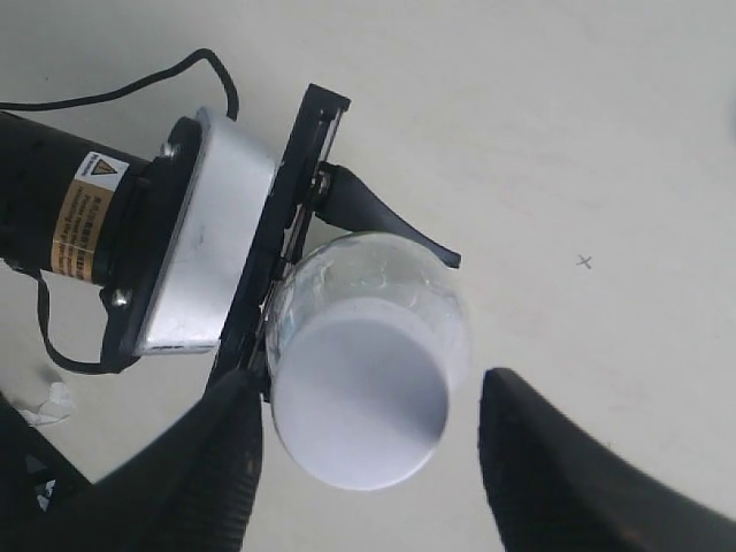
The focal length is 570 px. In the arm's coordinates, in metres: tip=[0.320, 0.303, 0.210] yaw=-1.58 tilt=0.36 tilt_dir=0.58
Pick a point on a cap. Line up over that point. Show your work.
Cap: at (362, 397)
Going straight down, the gripper lands at: (376, 410)
Offset right in the picture: about -0.003 m
Offset up in the picture: about 0.003 m
Picture right, in the arm's axes = (cos(yaw), sin(yaw)) = (cos(-1.58), sin(-1.58)) = (-0.009, -1.000)
Picture up, in the arm's axes = (-sin(yaw), cos(yaw)) = (1.000, -0.009)
Move = offset right * picture right + offset up * picture up = -0.003 * (-0.009, -1.000) + 0.003 * (1.000, -0.009) = (0.003, 0.003) m
Target = tip + move = (0.320, 0.303) + (0.003, 0.003) = (0.323, 0.306) m
Length of the move = sqrt(0.003^2 + 0.003^2) = 0.004 m
Already lined up (within 0.02 m)? 0.004 < 0.02, so yes
